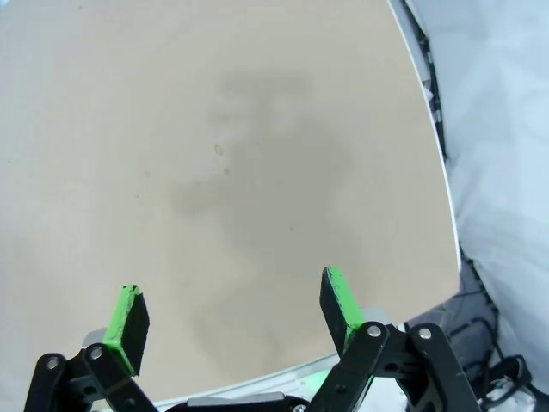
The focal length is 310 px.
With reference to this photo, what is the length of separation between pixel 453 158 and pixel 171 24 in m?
1.35

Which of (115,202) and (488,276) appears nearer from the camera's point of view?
(115,202)

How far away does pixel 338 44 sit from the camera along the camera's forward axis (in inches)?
11.08

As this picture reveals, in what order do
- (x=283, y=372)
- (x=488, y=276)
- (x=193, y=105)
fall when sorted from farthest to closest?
1. (x=488, y=276)
2. (x=283, y=372)
3. (x=193, y=105)

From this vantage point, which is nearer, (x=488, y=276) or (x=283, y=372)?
(x=283, y=372)

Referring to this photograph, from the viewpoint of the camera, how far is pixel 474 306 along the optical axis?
135.7 cm

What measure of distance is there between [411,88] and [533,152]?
796 mm

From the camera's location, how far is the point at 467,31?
2.506ft

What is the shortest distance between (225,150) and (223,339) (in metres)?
0.23

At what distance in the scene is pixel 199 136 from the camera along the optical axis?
1.008ft

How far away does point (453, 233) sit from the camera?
12.93 inches

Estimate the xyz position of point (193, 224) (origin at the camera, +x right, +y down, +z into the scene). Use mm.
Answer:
(-88, 19, 331)

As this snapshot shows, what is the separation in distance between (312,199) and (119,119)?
22.6cm

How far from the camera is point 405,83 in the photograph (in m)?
0.29

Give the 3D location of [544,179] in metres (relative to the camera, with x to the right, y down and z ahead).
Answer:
(0.843, -0.089, 0.716)

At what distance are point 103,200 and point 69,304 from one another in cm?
17.9

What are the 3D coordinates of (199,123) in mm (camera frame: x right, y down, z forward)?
(-76, -84, 304)

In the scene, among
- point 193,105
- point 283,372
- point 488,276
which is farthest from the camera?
point 488,276

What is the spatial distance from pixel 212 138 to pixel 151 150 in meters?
0.07

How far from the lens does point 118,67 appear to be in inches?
11.38

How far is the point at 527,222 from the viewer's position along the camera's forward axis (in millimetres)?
876

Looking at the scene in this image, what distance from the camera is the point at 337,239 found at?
1.087 feet

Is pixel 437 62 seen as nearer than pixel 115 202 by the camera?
No
